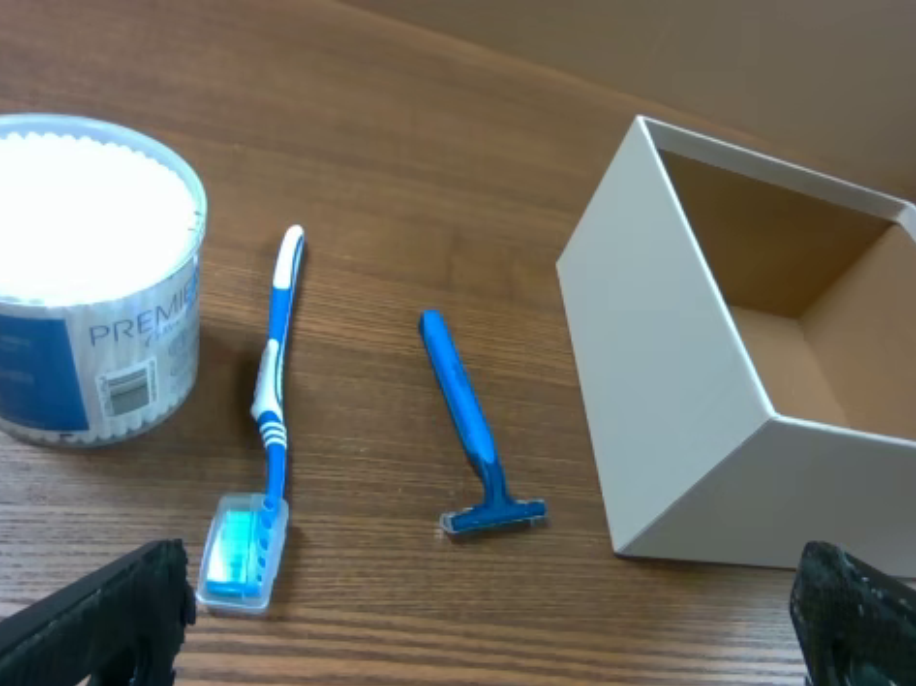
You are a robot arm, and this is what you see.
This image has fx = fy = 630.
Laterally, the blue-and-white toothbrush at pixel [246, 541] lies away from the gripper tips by 8.2 centimetres to the left.
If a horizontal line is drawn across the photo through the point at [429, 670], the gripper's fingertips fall above it.
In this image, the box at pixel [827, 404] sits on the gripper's right.
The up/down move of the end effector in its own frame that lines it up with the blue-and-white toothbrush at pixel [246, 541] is 7.7 centimetres down.
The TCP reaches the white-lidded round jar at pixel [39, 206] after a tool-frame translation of 13.5 centimetres to the left, 2.9 centimetres up and 11.4 centimetres forward.
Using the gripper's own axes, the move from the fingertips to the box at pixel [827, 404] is 20.6 centimetres to the right, 12.7 centimetres down and 26.2 centimetres forward.
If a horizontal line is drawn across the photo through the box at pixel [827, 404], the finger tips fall below it.
